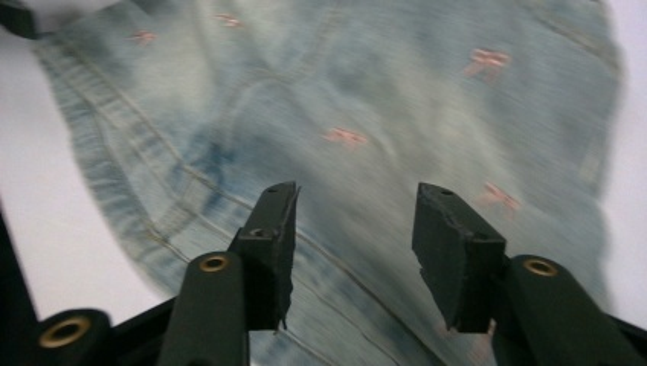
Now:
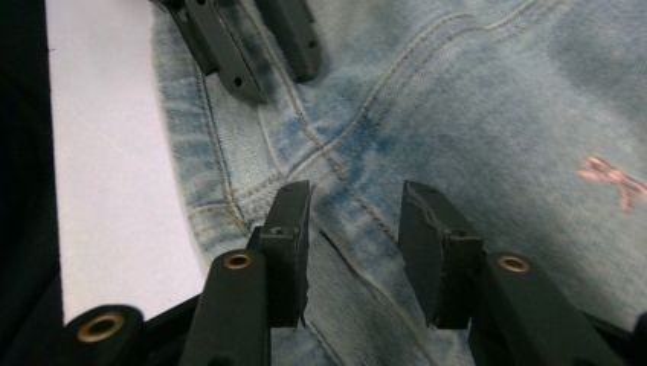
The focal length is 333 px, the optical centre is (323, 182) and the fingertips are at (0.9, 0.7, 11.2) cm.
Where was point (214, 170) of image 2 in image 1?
[135, 214]
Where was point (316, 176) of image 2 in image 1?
[197, 194]
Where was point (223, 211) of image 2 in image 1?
[146, 236]
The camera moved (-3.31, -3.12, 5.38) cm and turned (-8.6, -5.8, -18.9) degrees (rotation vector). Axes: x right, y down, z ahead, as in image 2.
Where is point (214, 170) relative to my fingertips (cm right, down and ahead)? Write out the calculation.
Same point in image 1: (135, 214)
Lens distortion: small
With the camera's turn undone = (135, 214) rotated by (8.6, 5.8, 18.9) degrees = (183, 110)
Disparity in y = 110 − 170 = -60 px
Pixels from centre = 110 − 182 = -72 px
Depth = (focal length × move down − pixels from centre × move ahead) ÷ disparity = (333 × (-3.12) − (-72) × 5.38) ÷ (-60) = (-1038.96 − (-387.36)) ÷ (-60) = -651.6 ÷ (-60) = 10.9 cm
Right of the camera = (x − centre x) × depth ÷ focal length = (214 − 323) × 10.9 ÷ 333 = -3.6 cm
Down from the camera = (y − centre y) × depth ÷ focal length = (170 − 182) × 10.9 ÷ 333 = -0.4 cm
Offset = (right, down, depth) − fingertips = (-3.6, -0.4, 10.9) − (0.9, 0.7, 11.2) = (-4.5, -1.1, -0.3) cm
Between the fingers? maybe
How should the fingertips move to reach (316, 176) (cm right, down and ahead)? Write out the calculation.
Same point in image 1: (197, 194)
Lens distortion: small
With the camera's turn undone = (197, 194) rotated by (8.6, 5.8, 18.9) degrees = (243, 110)
Disparity in x = 243 − 316 = -73 px
Pixels from centre = 243 − 323 = -80 px
Depth = (focal length × move right − pixels from centre × move ahead) ÷ disparity = (333 × (-3.31) − (-80) × 5.38) ÷ (-73) = (-1102.23 − (-430.4)) ÷ (-73) = -671.83 ÷ (-73) = 9.2 cm
Right of the camera = (x − centre x) × depth ÷ focal length = (316 − 323) × 9.2 ÷ 333 = -0.2 cm
Down from the camera = (y − centre y) × depth ÷ focal length = (176 − 182) × 9.2 ÷ 333 = -0.2 cm
Offset = (right, down, depth) − fingertips = (-0.2, -0.2, 9.2) − (0.9, 0.7, 11.2) = (-1.1, -0.9, -2.0) cm
Between the fingers? maybe
